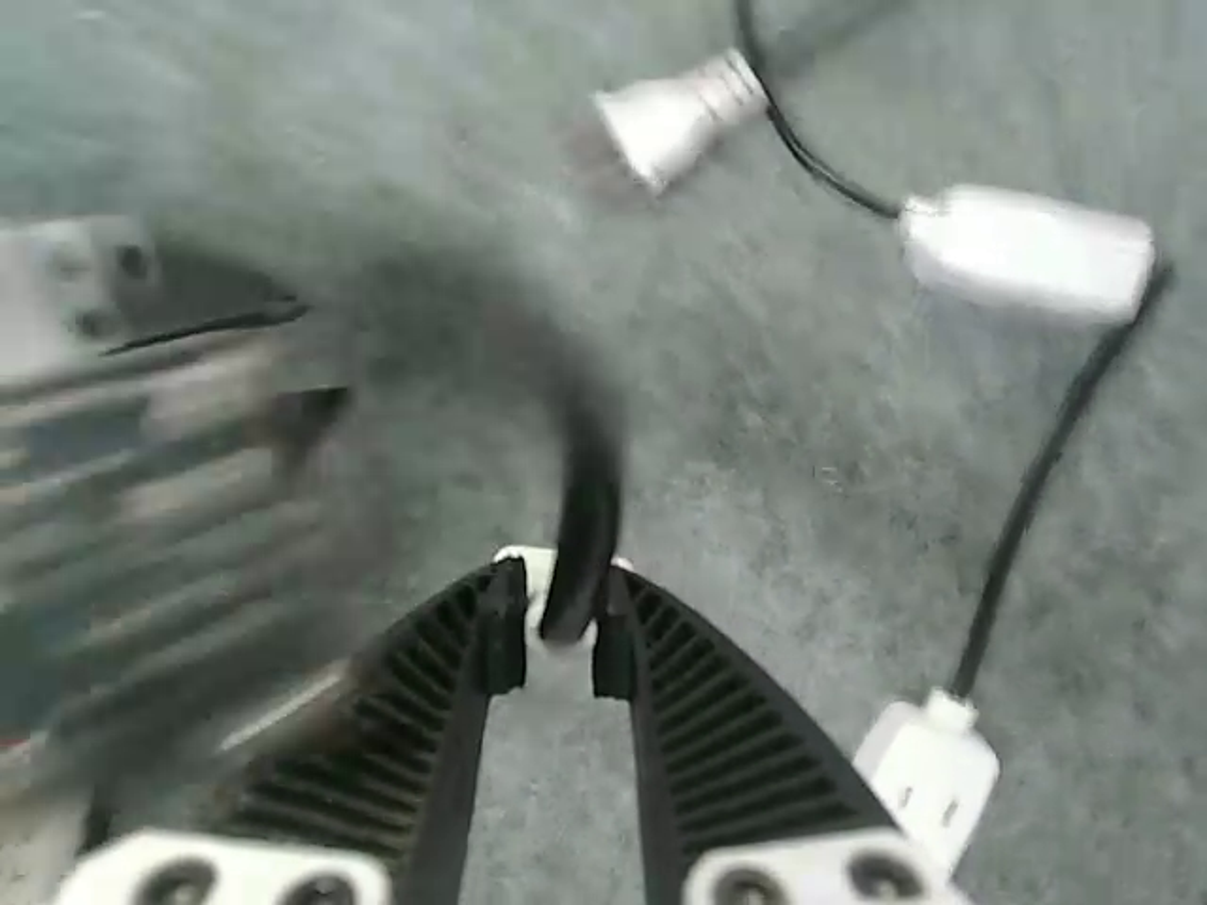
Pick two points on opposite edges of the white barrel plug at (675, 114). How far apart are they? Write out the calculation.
Physical span: about 4.2 cm
Edge pixels: (614, 151), (750, 70)
Apparent span = sqrt((750 - 614)^2 + (151 - 70)^2) = 158 px
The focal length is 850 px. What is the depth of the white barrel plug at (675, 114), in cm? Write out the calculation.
Distance from the camera = focal length * physical span / apparent span = 850 * 4.2 / 158 = 22.6 cm
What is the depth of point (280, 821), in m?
0.080
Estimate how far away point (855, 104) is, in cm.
23.0
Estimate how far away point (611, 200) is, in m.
0.235
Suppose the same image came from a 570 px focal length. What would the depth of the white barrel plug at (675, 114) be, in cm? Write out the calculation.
Distance from the camera = focal length * physical span / apparent span = 570 * 4.2 / 158 = 15.2 cm
